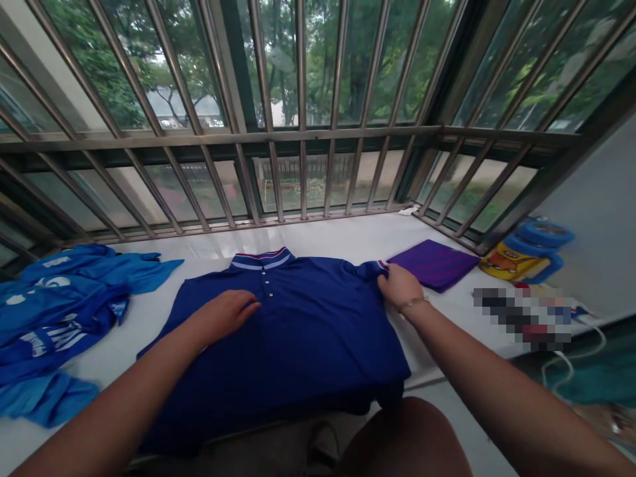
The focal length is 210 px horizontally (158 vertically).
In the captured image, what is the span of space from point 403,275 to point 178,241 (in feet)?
2.699

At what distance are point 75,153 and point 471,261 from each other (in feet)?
3.912

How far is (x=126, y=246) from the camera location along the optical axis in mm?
734

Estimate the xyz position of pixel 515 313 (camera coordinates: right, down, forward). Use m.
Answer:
(0.467, 0.236, 0.539)

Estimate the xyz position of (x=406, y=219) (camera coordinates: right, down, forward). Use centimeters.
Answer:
(36.6, -10.5, 89.1)

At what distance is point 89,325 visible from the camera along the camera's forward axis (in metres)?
0.421

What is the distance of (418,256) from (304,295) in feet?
1.250

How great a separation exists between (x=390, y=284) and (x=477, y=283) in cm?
30.7

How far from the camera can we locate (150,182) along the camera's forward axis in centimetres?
59.6

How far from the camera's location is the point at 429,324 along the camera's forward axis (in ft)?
1.263

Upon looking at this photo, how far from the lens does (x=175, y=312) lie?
1.598 feet

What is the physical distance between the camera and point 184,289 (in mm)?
551

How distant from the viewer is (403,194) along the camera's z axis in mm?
1023

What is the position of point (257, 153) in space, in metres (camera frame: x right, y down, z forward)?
(-0.204, -0.380, 0.665)

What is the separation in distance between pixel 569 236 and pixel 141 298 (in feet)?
3.614

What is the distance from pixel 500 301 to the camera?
21.95 inches

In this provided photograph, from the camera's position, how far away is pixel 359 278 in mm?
605
